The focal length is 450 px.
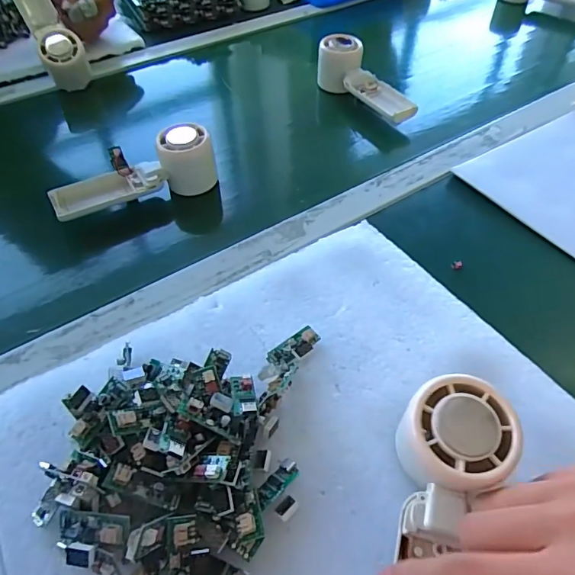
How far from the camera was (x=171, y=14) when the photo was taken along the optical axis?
2.366 ft

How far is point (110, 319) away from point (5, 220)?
2.165ft

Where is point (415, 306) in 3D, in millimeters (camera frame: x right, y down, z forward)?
(98, 15, 341)

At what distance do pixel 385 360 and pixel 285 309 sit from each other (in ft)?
0.267

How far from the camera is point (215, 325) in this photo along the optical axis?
1.069 feet

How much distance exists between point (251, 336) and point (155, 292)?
0.361 feet

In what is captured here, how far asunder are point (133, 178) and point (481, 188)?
358mm

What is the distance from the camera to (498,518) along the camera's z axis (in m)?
0.192

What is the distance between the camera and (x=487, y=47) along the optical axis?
1006 mm

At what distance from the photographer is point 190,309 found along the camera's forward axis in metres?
0.334

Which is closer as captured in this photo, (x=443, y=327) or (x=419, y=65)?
(x=443, y=327)

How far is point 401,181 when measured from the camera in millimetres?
477

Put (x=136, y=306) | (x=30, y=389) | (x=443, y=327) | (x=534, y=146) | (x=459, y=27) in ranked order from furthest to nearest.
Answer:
(x=459, y=27) → (x=534, y=146) → (x=136, y=306) → (x=443, y=327) → (x=30, y=389)

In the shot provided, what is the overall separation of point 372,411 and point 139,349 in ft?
0.531

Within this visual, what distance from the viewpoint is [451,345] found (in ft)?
1.040

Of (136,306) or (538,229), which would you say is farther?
(538,229)

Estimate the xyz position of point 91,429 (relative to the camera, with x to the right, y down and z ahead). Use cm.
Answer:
(-10.7, 7.8, 24.3)

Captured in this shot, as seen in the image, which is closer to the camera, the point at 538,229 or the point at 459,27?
the point at 538,229

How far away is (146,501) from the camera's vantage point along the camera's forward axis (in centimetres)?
22.9

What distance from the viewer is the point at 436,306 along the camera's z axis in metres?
0.341

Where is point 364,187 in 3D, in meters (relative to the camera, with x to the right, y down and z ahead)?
(0.081, -0.106, 0.471)

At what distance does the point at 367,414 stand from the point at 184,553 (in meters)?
0.131

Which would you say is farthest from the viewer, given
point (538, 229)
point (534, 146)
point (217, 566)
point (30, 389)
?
point (534, 146)
